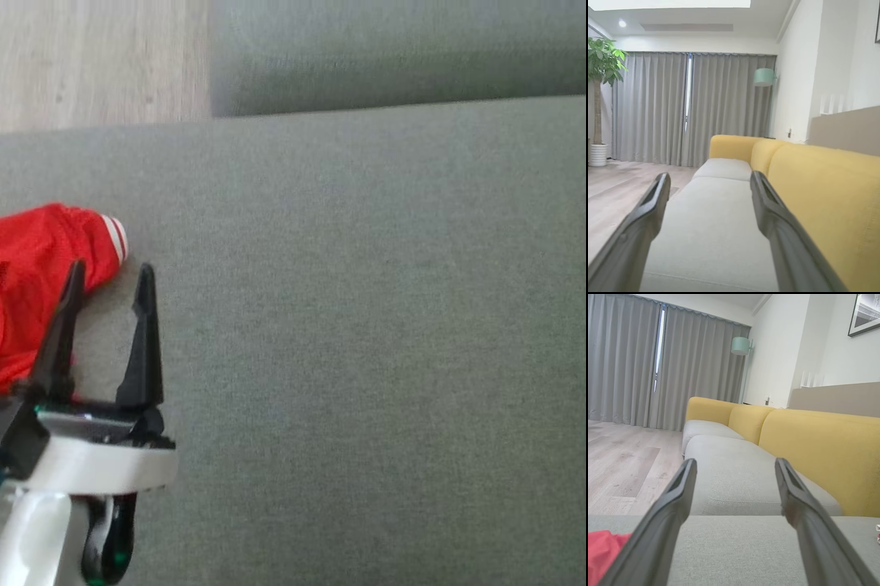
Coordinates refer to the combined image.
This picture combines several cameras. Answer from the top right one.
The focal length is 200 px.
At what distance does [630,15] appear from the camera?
2972mm

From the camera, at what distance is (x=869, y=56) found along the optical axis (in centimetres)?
151.3

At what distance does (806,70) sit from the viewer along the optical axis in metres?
1.941

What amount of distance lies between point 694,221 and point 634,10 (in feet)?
10.930

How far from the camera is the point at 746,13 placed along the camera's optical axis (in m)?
2.943

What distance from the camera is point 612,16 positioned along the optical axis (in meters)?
2.971

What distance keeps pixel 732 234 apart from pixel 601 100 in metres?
3.522

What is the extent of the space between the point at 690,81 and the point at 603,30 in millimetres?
1714

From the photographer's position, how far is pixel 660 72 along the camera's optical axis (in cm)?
359.8

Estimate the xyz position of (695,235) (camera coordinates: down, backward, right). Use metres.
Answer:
(0.305, -0.651, -0.130)

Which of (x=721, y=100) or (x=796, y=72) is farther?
(x=721, y=100)

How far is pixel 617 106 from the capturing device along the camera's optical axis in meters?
3.606

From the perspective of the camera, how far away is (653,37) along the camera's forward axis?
351.0 cm

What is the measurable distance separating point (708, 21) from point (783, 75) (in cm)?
144.2

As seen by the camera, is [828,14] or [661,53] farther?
[661,53]

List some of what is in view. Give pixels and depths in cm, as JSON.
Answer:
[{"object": "plant", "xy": [595, 65], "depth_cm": 274.5}]

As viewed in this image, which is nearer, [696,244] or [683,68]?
[696,244]

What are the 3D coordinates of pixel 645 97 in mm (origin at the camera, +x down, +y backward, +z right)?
(-904, -3616, -1651)
